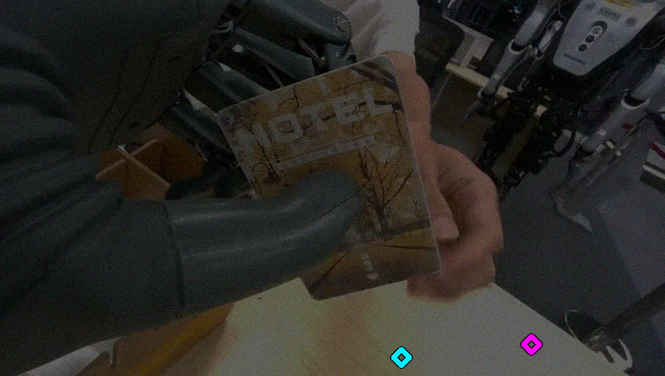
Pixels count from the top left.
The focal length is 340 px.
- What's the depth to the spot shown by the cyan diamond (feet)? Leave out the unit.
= 1.1
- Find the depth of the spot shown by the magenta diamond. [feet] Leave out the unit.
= 1.4
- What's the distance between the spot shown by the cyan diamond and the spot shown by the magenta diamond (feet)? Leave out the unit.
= 0.7
